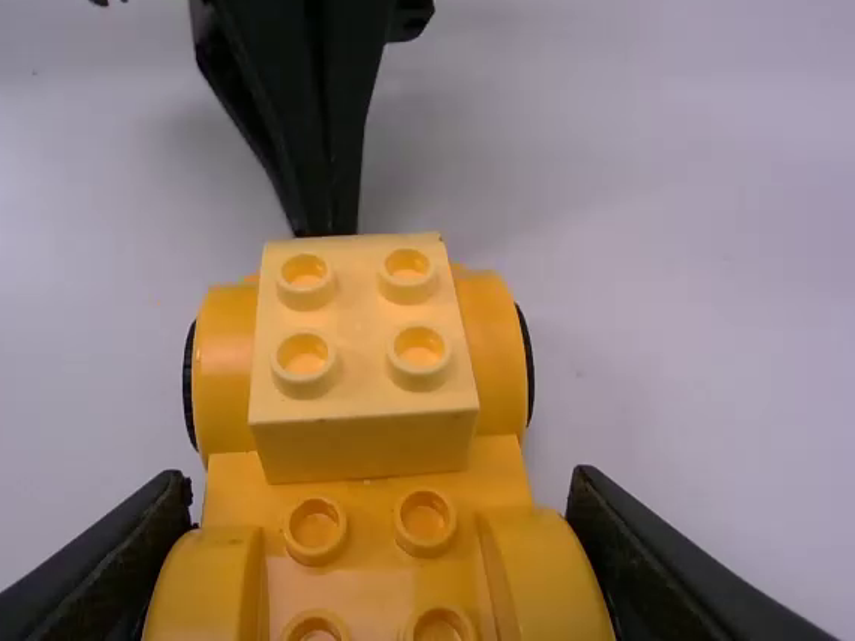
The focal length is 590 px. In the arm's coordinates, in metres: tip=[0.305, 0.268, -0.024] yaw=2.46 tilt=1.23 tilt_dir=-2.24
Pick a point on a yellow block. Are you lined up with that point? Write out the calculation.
Yellow block: at (364, 385)
Going straight down, the gripper lands at: (382, 503)
Offset right in the image ≈ -0.001 m
Offset up in the image ≈ 0.006 m
Image right, in the arm's axes = (cos(yaw), sin(yaw)) = (cos(2.46), sin(2.46)) = (-0.777, 0.630)
Image up, in the arm's axes = (-sin(yaw), cos(yaw)) = (-0.630, -0.777)
Move = offset right × image right + offset up × image up = -0.001 × (-0.777, 0.630) + 0.006 × (-0.630, -0.777) = (-0.003, -0.005) m
New position = tip + move = (0.305, 0.268) + (-0.003, -0.005) = (0.302, 0.263) m
Distance to move = √((-0.003)² + (-0.005)²) = 0.006 m
Lined up (within 0.02 m)? 0.006 < 0.02, so yes
